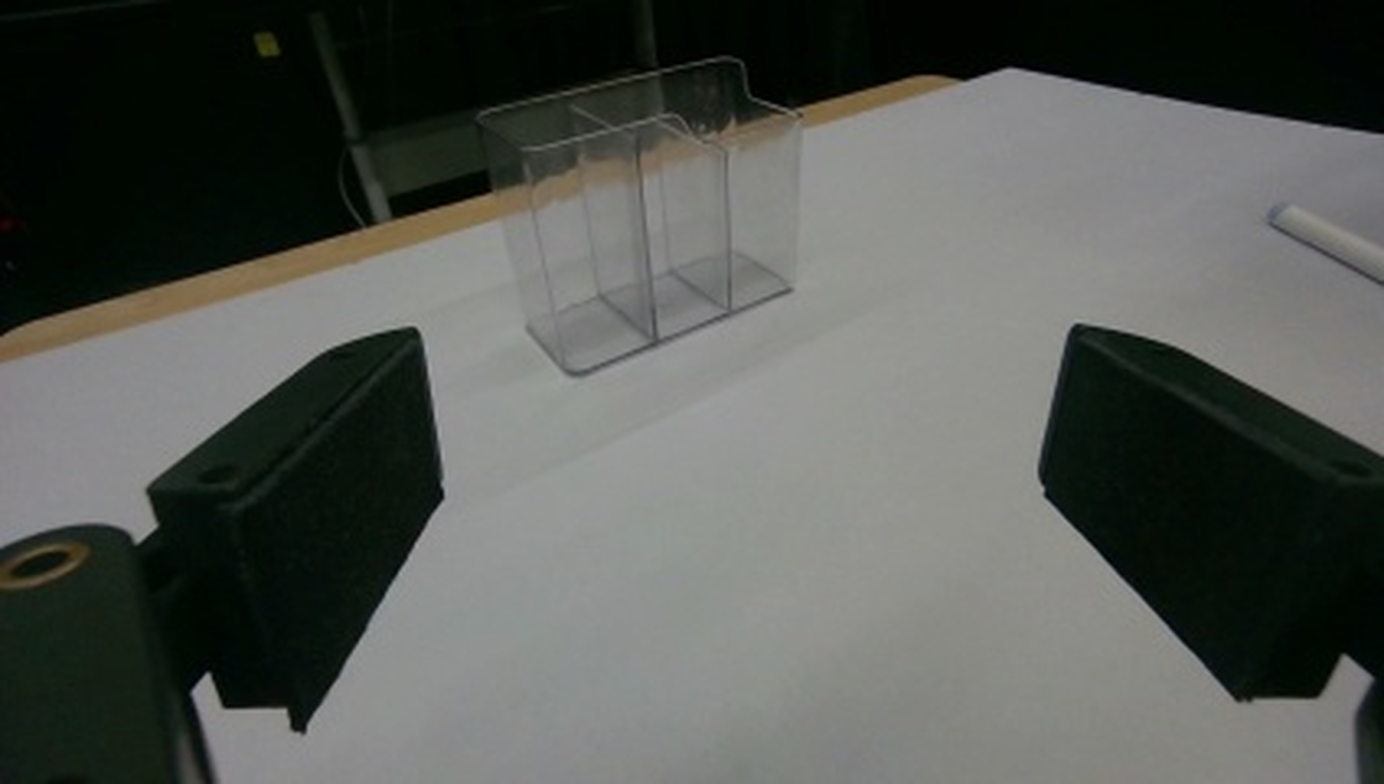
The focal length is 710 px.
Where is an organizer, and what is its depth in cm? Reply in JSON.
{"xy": [641, 161], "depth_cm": 27.5}
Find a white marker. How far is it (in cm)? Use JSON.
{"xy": [1294, 220], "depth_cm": 37.0}
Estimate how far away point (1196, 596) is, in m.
0.073
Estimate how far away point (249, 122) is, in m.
1.510
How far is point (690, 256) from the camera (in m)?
0.311
